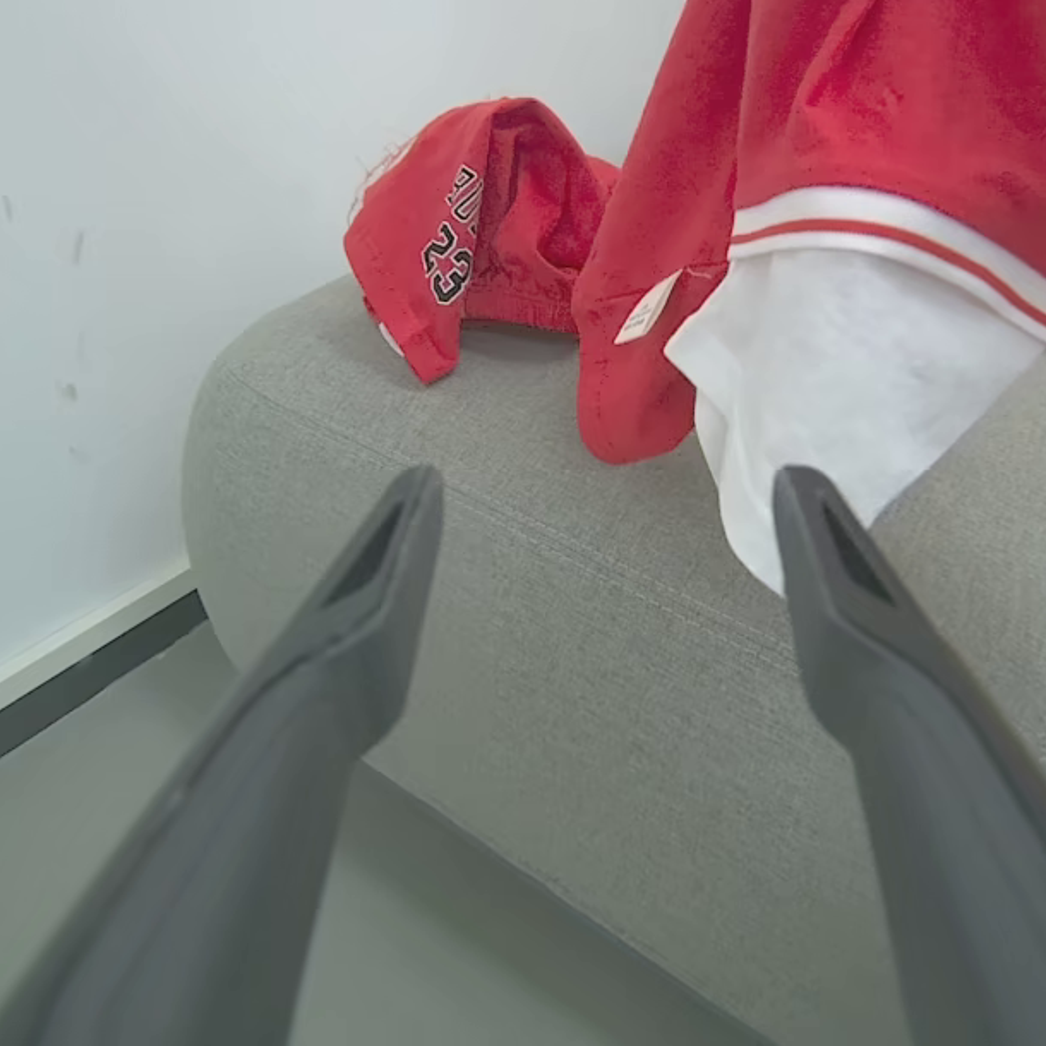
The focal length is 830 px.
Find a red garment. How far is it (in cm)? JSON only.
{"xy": [480, 222], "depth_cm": 44.1}
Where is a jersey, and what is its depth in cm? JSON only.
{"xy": [873, 122], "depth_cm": 24.4}
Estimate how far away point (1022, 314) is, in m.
0.249
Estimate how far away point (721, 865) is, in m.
0.379
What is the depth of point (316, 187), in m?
0.686
